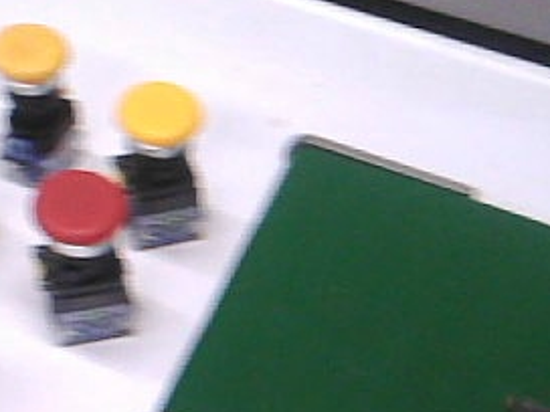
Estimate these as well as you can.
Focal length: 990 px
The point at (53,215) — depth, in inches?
14.9
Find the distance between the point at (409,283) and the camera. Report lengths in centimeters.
38.2
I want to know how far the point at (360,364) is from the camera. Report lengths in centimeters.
35.5
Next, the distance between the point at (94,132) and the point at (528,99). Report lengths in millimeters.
243
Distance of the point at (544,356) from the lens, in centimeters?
36.5
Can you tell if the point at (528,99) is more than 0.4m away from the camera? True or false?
true
